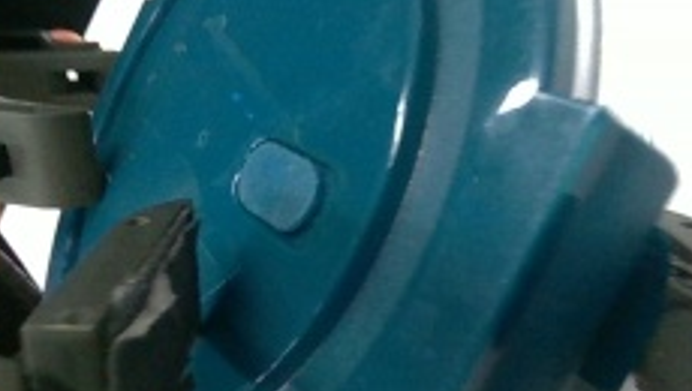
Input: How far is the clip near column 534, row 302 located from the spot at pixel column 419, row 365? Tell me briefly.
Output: Around 13mm, point to point.
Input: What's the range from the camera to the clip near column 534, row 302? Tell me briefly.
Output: Looks like 59mm.
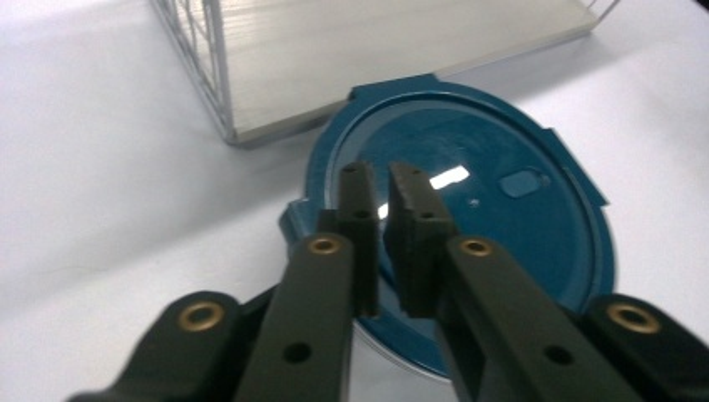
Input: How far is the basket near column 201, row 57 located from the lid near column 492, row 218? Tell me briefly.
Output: Around 204mm, point to point.
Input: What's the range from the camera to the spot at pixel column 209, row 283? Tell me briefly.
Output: Looks like 185mm.
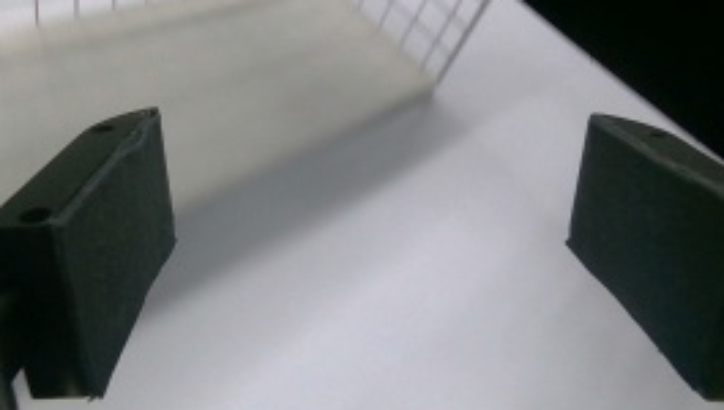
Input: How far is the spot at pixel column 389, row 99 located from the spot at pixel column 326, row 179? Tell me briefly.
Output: Around 90mm, point to point.
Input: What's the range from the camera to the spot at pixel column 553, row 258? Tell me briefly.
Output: Looks like 410mm.
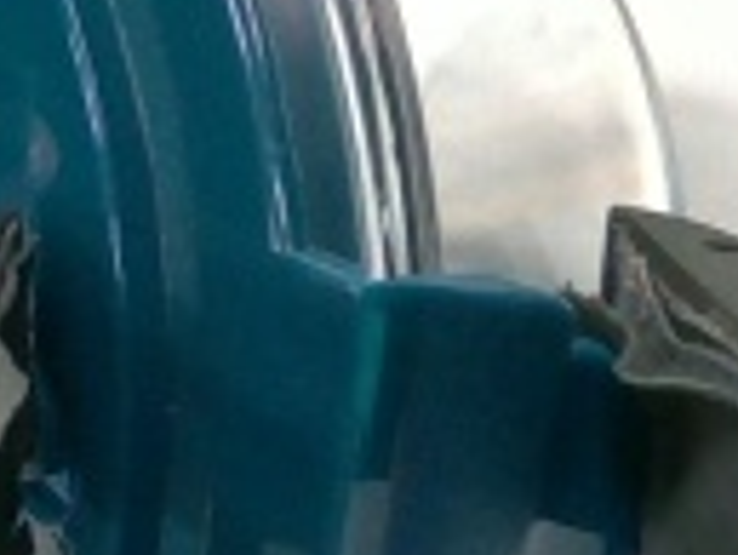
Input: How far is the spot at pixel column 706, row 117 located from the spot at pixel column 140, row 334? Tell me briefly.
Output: Around 345mm, point to point.
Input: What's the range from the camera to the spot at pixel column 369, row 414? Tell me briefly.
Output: Looks like 71mm.
